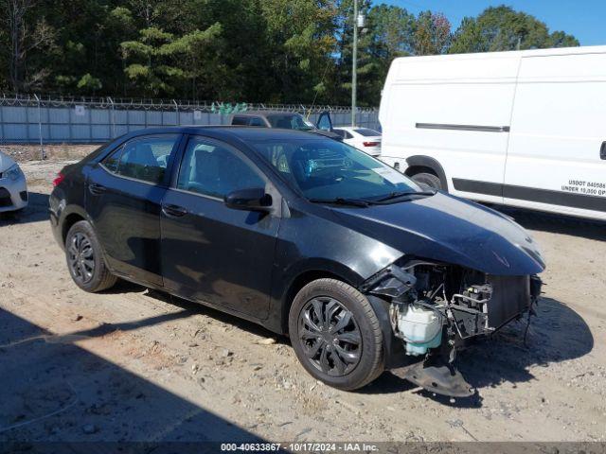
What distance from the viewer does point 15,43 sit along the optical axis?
35250mm

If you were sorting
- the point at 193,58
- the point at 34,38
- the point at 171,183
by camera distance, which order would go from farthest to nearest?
1. the point at 193,58
2. the point at 34,38
3. the point at 171,183

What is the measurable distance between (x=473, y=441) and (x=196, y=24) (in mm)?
46527

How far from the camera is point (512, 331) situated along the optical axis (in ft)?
15.5

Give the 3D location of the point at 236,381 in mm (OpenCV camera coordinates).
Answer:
(-441, 1022, 3781)

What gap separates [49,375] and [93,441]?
891 millimetres

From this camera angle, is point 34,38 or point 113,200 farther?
point 34,38

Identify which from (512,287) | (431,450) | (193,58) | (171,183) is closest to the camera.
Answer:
(431,450)

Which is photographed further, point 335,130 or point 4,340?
point 335,130

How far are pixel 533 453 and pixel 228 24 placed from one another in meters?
50.3

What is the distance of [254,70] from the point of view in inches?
2069

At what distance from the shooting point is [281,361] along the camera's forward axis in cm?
406

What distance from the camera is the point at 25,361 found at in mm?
3959

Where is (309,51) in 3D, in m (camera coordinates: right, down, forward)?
(0.59, -16.76, 54.62)

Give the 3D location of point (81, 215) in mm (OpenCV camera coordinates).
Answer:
(-2054, -110, 5320)

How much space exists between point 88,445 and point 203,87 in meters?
47.2

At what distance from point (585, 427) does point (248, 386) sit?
6.75ft

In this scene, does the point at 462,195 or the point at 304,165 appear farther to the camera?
the point at 462,195

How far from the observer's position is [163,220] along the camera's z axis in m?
4.50

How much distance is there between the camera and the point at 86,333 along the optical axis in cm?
448

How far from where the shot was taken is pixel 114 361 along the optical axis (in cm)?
400

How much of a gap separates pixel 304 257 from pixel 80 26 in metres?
43.2

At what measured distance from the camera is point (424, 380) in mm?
3404
